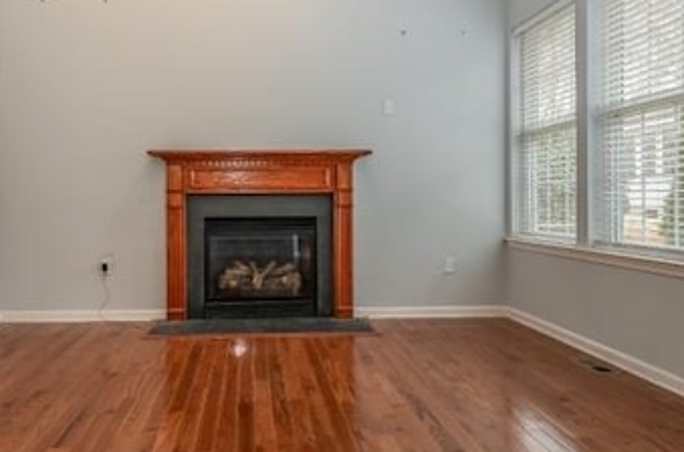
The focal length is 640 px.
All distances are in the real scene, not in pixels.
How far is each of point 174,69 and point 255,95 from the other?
648 mm

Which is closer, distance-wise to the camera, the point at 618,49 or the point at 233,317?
the point at 618,49

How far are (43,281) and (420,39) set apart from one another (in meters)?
3.44

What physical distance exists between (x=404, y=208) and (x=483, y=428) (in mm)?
2565

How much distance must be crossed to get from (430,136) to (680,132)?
6.61 feet

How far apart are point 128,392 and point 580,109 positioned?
10.3 ft

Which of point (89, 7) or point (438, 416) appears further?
point (89, 7)

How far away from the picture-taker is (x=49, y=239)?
4.65m

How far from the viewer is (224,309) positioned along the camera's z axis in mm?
4916

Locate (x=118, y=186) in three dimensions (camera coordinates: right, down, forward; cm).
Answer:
(-171, -30, 472)

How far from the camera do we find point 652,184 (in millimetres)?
3578

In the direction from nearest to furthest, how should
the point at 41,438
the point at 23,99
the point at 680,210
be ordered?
1. the point at 41,438
2. the point at 680,210
3. the point at 23,99

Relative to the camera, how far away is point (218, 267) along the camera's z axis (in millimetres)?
4966

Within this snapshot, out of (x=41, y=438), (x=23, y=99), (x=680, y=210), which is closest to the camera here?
(x=41, y=438)

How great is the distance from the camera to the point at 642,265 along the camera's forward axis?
3.53 meters

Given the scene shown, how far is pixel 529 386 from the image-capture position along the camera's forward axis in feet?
10.9

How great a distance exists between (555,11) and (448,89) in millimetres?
957

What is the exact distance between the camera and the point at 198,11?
4.76 metres

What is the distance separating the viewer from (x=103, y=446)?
2.34 metres

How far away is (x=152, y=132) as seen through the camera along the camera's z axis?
4.74 metres

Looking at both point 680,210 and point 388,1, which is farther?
point 388,1

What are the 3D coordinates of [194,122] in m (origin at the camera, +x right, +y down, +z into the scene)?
(-1.13, -0.80, 4.80)

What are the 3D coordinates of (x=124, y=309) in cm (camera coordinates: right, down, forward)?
(-166, 63, 476)
